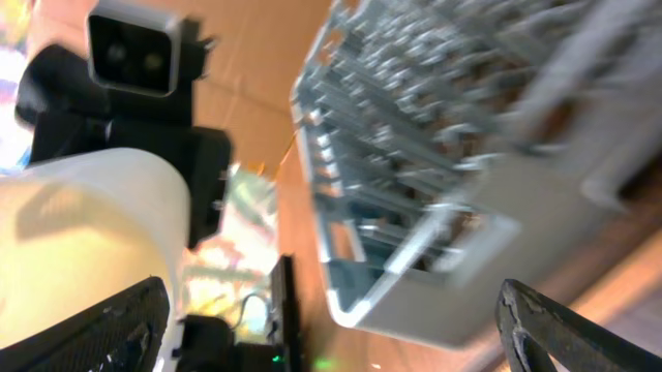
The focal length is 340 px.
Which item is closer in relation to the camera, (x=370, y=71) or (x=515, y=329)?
(x=515, y=329)

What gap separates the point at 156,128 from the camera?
19.9cm

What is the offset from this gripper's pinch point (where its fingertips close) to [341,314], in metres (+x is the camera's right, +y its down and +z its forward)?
(0.010, 0.059, 0.147)

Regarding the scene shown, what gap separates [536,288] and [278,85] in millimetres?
714

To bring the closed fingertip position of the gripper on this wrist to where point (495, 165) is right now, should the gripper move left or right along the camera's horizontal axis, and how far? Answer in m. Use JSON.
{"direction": "right", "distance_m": 0.084}

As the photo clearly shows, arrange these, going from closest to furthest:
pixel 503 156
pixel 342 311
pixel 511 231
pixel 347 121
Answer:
pixel 503 156
pixel 511 231
pixel 342 311
pixel 347 121

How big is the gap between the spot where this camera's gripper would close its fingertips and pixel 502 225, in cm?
13.9

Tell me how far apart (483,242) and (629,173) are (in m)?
0.081

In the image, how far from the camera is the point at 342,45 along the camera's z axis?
0.579 metres

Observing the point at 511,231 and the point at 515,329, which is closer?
the point at 515,329

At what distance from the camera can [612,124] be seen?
160 mm

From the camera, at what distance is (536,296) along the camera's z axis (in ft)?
0.266

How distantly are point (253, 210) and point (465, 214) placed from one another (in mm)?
923

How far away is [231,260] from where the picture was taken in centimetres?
116.6

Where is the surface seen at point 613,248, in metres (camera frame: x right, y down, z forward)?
(0.161, 0.036, 0.187)

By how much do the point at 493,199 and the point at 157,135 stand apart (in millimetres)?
194

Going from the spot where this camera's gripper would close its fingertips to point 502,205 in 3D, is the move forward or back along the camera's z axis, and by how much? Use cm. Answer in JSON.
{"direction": "forward", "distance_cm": 8.5}

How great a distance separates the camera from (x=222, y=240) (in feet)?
3.633

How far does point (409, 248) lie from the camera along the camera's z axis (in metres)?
0.196

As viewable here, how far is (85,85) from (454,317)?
0.310 metres

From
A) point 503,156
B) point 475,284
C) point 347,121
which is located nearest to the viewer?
point 503,156

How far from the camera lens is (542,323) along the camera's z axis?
0.252 feet

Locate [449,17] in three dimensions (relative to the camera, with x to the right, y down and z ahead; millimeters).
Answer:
(136, -188, 375)

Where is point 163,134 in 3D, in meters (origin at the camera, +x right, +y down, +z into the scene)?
(-0.098, -0.030, 0.200)

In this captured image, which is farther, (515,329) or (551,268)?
(551,268)

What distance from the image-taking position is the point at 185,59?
18.9 cm

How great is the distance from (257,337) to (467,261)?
464mm
